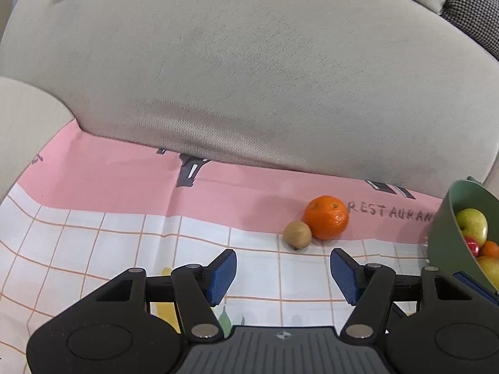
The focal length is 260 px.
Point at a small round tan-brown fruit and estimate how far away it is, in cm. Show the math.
Pixel: (298, 235)
Edges: (285, 228), (311, 241)
Apparent size = sqrt((311 - 285)^2 + (241 - 228)^2) = 29 px
True size: about 2.8 cm
Distance = focal length * true size / apparent size = 260 * 2.8 / 29 = 25.1 cm
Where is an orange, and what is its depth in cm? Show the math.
Pixel: (325, 214)
Edges: (314, 199), (339, 234)
Apparent size = sqrt((339 - 314)^2 + (234 - 199)^2) = 43 px
True size: about 4.5 cm
Distance = focal length * true size / apparent size = 260 * 4.5 / 43 = 27.2 cm
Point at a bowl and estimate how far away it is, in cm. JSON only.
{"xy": [449, 253], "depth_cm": 24.0}
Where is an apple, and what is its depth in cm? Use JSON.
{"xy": [472, 223], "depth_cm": 28.9}
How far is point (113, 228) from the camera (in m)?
0.215
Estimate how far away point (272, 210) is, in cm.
28.2
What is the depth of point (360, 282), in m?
0.099
